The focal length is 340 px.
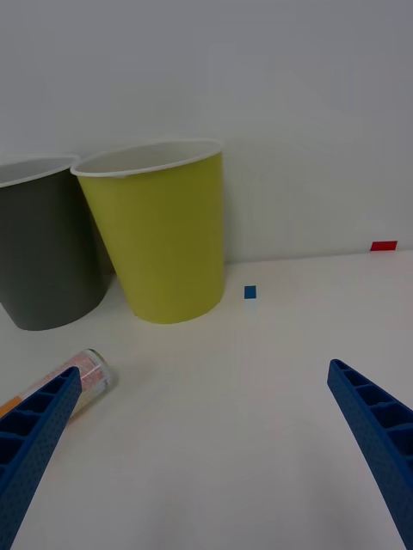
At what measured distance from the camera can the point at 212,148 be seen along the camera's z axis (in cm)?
48.2

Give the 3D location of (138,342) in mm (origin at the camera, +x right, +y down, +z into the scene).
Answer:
(-91, 91, 475)

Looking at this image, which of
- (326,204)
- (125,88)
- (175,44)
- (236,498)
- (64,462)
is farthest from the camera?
(326,204)

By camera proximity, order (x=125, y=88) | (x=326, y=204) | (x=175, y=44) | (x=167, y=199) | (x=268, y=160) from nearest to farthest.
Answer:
(x=167, y=199)
(x=175, y=44)
(x=125, y=88)
(x=268, y=160)
(x=326, y=204)

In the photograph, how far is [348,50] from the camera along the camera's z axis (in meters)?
0.47

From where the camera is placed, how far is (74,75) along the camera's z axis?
498 millimetres

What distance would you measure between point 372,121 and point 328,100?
0.08 meters

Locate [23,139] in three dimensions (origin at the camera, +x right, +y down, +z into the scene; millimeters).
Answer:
(-295, -227, 550)

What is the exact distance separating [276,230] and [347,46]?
288 mm

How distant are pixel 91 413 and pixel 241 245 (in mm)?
387

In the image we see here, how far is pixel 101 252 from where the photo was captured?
2.059ft

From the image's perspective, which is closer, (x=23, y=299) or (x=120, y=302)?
(x=23, y=299)

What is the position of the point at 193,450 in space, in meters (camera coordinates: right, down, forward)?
(-0.009, 0.167, 0.324)

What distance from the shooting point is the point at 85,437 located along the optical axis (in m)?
0.35

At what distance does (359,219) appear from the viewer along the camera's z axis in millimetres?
595

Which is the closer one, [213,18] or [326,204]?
[213,18]

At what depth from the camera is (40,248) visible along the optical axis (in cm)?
45.6

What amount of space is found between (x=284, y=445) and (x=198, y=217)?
0.27m

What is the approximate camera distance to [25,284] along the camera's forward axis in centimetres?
47.4

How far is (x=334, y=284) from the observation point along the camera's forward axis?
0.55 metres

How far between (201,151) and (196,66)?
11.9 centimetres

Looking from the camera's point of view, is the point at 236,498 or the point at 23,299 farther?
the point at 23,299

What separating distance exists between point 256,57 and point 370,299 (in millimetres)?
388
